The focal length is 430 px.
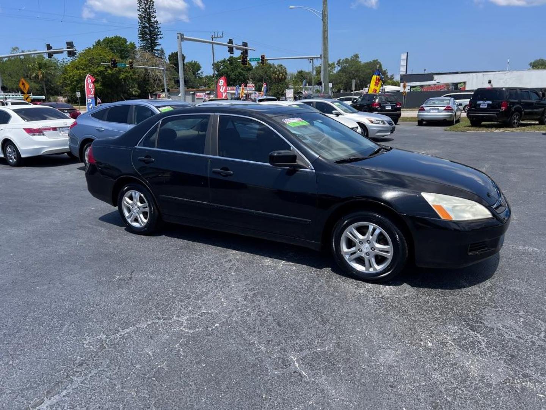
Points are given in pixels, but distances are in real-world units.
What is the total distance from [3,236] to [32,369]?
3358 mm

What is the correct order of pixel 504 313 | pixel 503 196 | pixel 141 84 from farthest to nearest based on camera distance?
1. pixel 141 84
2. pixel 503 196
3. pixel 504 313

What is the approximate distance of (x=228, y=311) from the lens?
3.53 m

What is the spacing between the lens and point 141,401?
2.54 meters

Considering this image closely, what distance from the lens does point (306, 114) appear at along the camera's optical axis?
501 centimetres

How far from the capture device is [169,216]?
5117 millimetres

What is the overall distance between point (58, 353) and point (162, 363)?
775 millimetres

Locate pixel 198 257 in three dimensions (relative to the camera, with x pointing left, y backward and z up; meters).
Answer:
(0.82, -4.68, -0.57)

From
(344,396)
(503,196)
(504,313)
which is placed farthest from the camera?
(503,196)

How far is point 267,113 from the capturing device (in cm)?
459

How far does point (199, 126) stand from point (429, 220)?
2.69 m

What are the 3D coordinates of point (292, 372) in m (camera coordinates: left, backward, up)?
(-0.13, -2.76, -1.08)

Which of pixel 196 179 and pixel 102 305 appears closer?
pixel 102 305

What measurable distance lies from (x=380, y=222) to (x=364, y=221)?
0.14m

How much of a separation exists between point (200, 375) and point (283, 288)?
1.32 meters

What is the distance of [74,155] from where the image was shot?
32.8 feet

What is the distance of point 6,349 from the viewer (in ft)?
10.1

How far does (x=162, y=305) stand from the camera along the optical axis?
365cm

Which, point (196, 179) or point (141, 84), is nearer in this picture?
point (196, 179)

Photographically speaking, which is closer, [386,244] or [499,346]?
[499,346]

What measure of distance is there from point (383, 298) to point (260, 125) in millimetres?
2139

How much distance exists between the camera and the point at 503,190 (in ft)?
24.0

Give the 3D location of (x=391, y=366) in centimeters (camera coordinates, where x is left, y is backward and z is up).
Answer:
(-78, -280, -106)
